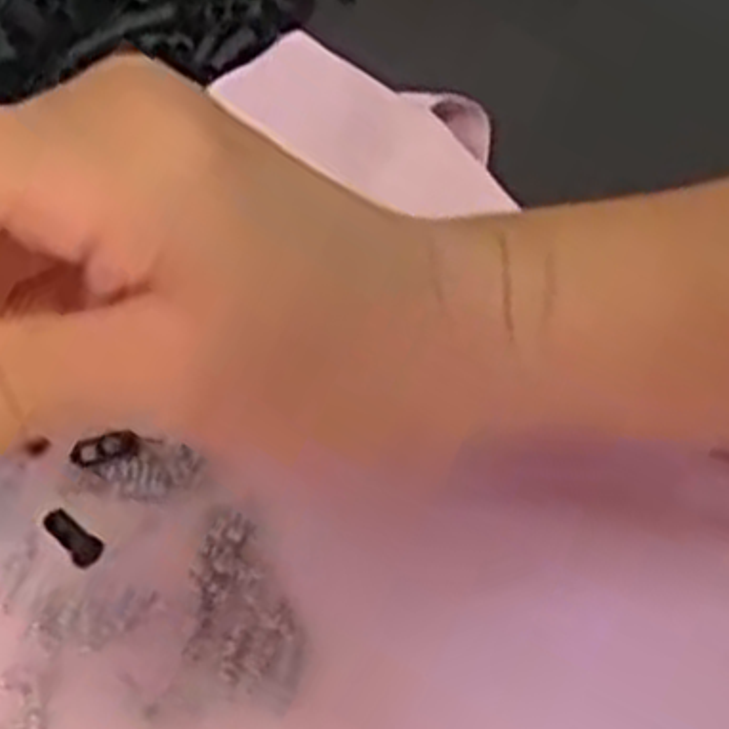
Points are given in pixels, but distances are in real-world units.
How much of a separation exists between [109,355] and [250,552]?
100 mm

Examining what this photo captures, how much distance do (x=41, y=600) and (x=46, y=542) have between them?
0.01 m

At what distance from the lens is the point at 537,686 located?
1.005 ft

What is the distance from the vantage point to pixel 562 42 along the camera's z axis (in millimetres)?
599

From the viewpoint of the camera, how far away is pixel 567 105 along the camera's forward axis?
62.1 centimetres

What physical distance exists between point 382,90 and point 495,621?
0.526 ft

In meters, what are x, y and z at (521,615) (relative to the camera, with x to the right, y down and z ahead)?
(0.034, 0.055, 0.310)

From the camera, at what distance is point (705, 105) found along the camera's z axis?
59.1 centimetres

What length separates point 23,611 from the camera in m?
0.34

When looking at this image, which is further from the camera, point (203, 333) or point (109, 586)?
point (109, 586)

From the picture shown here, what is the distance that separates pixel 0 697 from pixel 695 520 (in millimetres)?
164

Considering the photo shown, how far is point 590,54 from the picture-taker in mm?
596

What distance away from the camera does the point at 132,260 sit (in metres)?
0.25

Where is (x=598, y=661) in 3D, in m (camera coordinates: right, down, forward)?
(0.051, 0.065, 0.310)

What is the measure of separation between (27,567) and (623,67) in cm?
35.7

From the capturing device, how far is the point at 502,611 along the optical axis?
30.9cm

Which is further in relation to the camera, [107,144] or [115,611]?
[115,611]

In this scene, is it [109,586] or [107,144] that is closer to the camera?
[107,144]

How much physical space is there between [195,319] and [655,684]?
135 millimetres

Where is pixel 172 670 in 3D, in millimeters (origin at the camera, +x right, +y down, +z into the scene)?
(-44, 70, 326)

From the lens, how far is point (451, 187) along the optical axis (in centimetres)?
37.9
